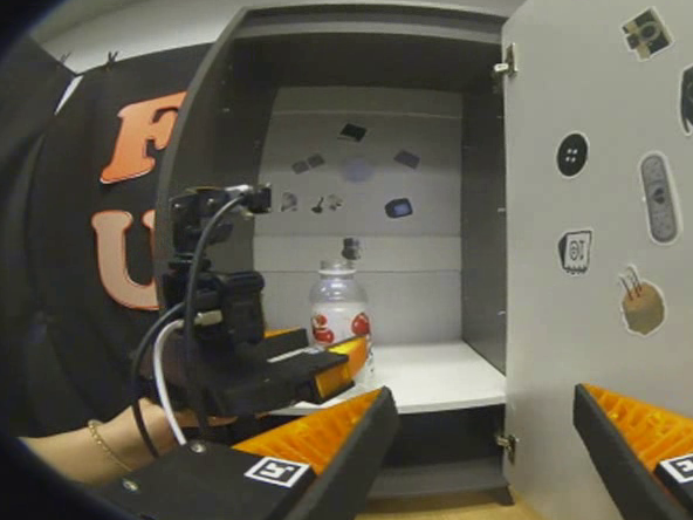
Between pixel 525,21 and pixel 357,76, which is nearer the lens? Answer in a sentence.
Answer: Comparing how far pixel 357,76 and pixel 525,21 are from the camera, the nearer is pixel 525,21.
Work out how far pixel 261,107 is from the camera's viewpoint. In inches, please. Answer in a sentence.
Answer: Pixel 261,107 appears at a camera distance of 9.5 inches.
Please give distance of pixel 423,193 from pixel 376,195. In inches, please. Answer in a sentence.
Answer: As the crow flies, pixel 423,193 to pixel 376,195 is 1.3 inches.
